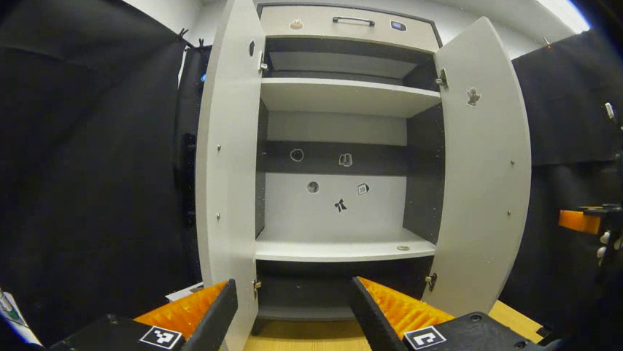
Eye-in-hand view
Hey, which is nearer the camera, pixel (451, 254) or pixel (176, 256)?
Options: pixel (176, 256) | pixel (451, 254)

pixel (451, 254)

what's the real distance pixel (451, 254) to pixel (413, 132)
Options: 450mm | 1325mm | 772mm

450mm

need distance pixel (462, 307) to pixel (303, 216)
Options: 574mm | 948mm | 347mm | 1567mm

574mm

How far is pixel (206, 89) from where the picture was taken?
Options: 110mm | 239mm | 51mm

239mm

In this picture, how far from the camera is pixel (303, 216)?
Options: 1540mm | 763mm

763mm

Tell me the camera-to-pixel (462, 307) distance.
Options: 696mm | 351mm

351mm

